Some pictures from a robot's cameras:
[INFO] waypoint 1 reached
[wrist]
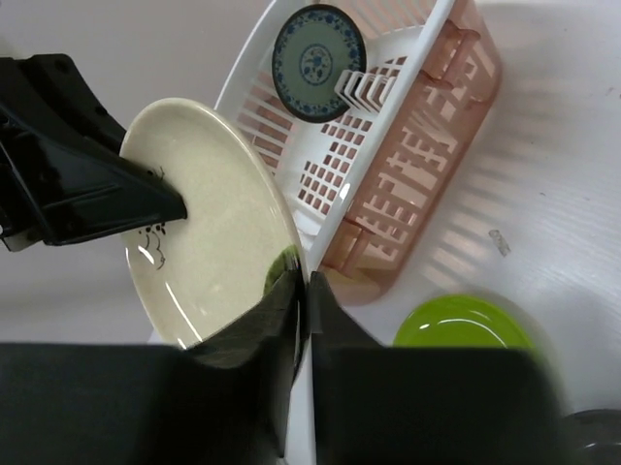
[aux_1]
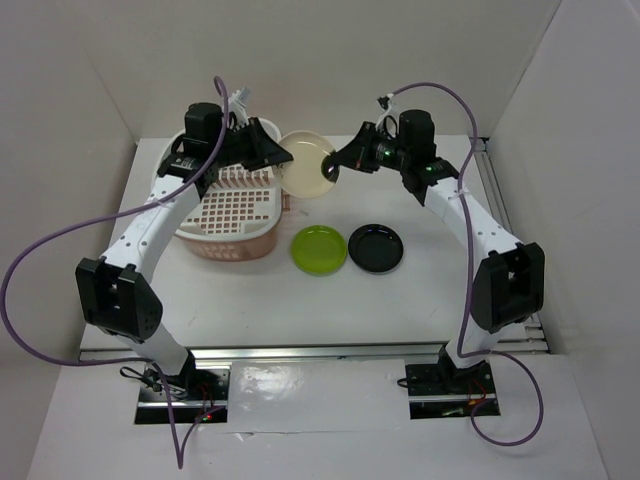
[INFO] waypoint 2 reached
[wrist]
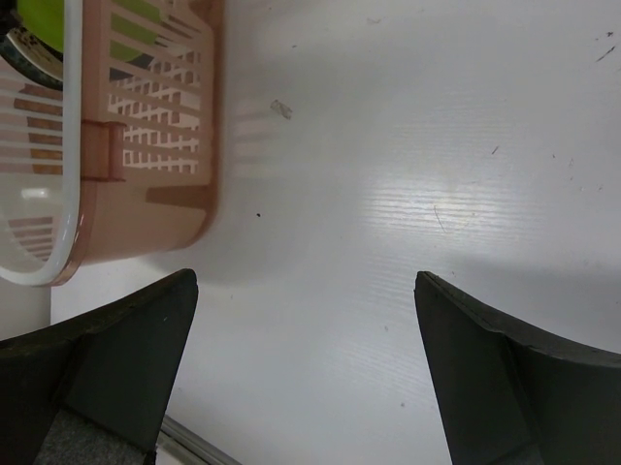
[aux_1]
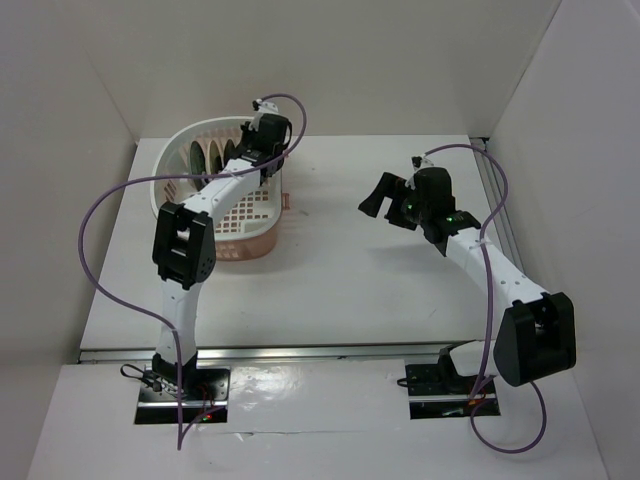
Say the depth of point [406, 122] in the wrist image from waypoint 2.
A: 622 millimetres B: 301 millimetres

B

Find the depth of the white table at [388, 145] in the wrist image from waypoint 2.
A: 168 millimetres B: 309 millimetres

B

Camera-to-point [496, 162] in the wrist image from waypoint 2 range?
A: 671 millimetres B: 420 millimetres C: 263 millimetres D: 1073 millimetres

C

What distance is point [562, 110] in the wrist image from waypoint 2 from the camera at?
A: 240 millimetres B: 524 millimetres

A

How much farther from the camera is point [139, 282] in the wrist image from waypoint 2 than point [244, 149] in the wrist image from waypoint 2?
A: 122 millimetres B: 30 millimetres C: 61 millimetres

A

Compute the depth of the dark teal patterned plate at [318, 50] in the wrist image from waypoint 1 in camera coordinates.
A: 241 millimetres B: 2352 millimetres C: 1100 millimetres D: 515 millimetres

D

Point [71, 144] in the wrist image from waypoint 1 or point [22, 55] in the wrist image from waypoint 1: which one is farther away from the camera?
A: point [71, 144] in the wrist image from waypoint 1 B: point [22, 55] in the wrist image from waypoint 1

B

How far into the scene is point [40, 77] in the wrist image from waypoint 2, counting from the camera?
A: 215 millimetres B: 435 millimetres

B

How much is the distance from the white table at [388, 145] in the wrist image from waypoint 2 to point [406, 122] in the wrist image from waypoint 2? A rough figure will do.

22 millimetres

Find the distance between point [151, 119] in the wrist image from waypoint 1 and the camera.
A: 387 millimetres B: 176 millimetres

B

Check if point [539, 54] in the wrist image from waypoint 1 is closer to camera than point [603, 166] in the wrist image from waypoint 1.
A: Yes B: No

B

